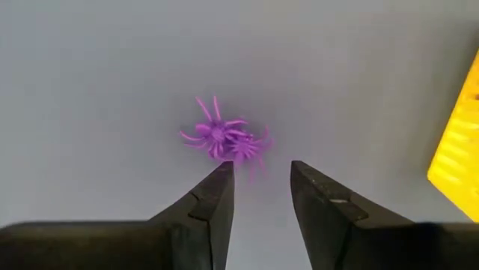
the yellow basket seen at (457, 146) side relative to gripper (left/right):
Right
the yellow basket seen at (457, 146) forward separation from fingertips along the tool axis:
20 millimeters
